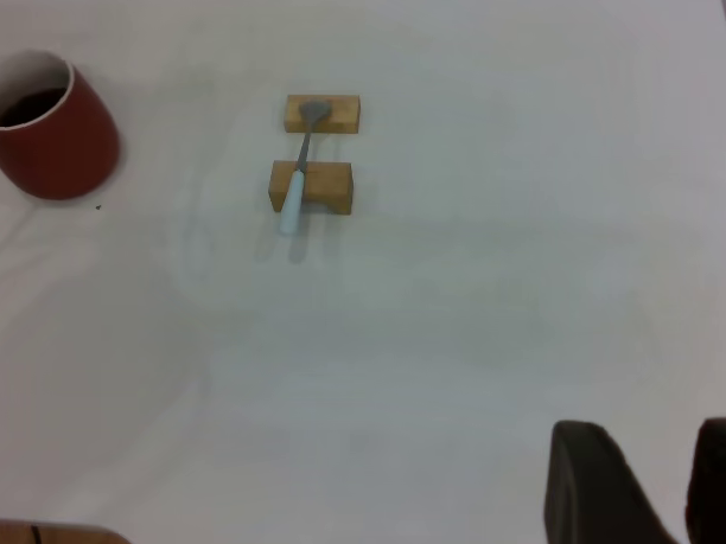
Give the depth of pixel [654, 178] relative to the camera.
The depth is 55.6 cm.
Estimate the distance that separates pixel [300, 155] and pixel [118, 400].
Best guess: 22.8 cm.
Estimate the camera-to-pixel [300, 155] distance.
Pixel [300, 155] sits about 57.0 cm away.
